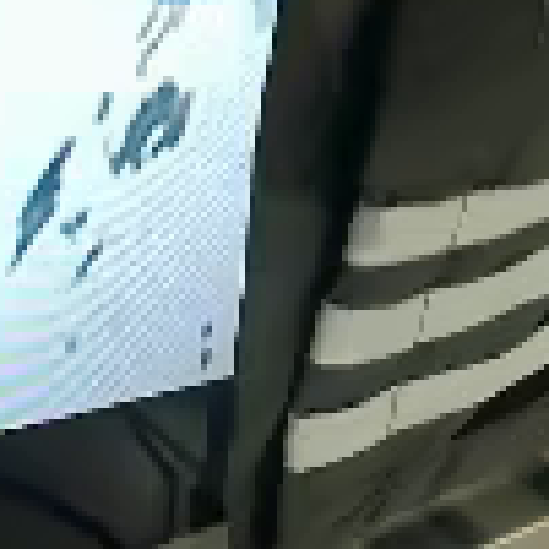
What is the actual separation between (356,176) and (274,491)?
2.49 inches

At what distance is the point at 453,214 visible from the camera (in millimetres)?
231

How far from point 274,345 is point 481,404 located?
70 mm

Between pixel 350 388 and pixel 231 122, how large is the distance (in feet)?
0.22

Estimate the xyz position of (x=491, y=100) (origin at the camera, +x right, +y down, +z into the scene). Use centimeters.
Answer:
(3.7, -2.9, 22.1)

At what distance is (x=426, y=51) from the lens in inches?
8.06

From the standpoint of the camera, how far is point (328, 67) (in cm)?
19.4

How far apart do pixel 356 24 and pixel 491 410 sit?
10.8 centimetres

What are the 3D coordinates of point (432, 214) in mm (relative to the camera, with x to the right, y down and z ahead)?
(27, -10, 226)

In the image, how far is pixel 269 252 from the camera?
0.672 feet

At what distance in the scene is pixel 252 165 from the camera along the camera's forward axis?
0.634 ft

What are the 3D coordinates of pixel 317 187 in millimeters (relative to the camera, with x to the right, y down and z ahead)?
(7, -13, 205)

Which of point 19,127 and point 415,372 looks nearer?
point 19,127

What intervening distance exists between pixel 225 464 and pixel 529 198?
75 mm

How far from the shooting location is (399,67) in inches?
7.98

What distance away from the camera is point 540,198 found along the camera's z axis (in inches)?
9.68

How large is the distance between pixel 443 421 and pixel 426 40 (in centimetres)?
8.9

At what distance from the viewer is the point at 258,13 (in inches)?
7.14

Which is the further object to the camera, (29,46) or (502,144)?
(502,144)

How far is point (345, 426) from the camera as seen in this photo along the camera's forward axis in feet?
0.79

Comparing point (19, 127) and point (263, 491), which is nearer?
point (19, 127)
